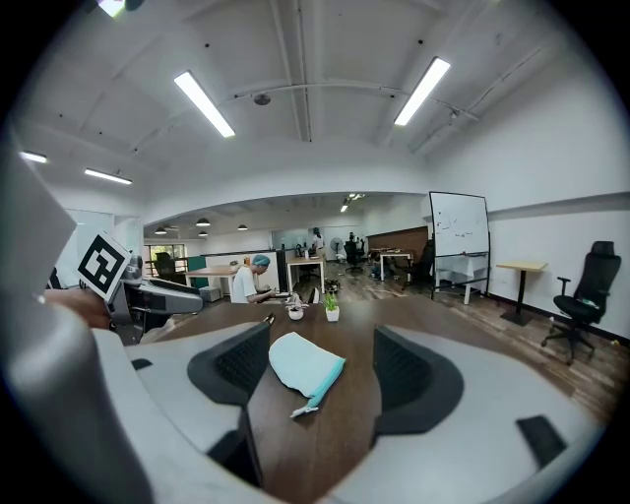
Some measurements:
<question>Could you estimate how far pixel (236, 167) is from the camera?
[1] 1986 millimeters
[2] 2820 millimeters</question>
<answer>2</answer>
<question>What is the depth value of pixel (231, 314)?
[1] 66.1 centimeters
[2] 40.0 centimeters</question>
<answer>1</answer>
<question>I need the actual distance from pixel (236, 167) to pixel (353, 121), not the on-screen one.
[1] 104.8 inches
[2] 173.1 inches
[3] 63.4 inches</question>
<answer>1</answer>
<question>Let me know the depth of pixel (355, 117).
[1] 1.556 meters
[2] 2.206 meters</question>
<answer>2</answer>
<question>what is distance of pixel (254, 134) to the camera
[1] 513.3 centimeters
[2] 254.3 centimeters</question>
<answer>2</answer>
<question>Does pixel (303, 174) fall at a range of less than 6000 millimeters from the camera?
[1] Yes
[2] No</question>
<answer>1</answer>
